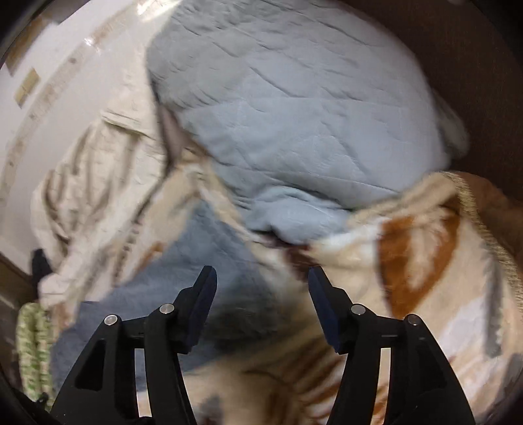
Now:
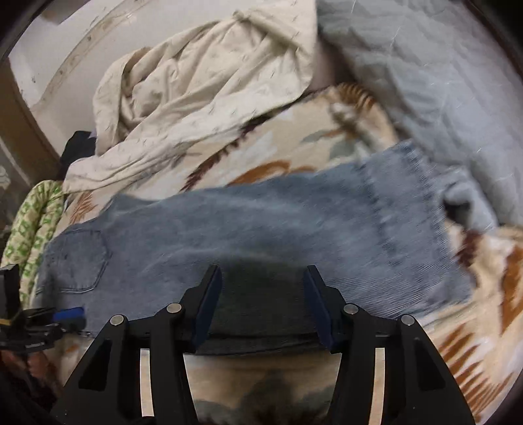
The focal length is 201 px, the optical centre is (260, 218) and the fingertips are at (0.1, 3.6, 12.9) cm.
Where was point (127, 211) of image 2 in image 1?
[87, 313]
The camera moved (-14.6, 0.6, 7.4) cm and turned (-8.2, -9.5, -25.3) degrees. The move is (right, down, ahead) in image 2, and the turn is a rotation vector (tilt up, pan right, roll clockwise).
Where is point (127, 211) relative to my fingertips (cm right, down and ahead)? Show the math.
In image 1: (87, 313)
Lens distortion: too large to triangulate
Depth by eye ≈ 26.5 cm
Right of the camera ≈ -20.7 cm
Down from the camera ≈ -1.1 cm
From the fingertips = (right, down, depth) - fingertips = (-20.7, -1.1, 26.5) - (0.1, 3.6, 12.9) = (-20.8, -4.7, 13.6) cm
Would the fingertips close on that exact spot? no
